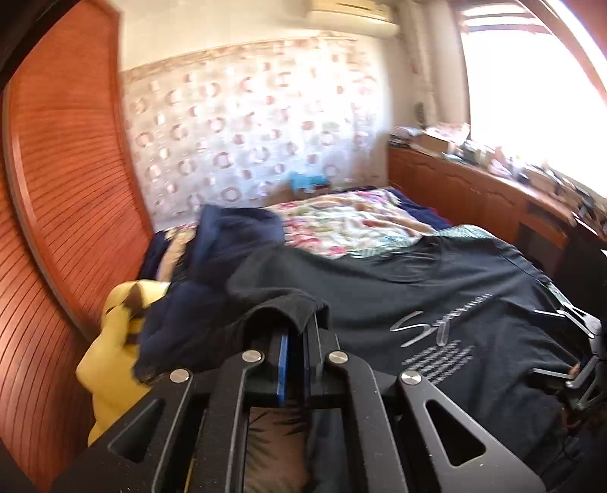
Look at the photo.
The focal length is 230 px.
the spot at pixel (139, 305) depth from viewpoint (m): 0.40
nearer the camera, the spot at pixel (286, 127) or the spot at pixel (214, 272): spot at pixel (214, 272)
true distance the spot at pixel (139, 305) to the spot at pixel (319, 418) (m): 0.41
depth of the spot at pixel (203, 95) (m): 1.44
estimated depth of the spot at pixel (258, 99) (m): 1.58
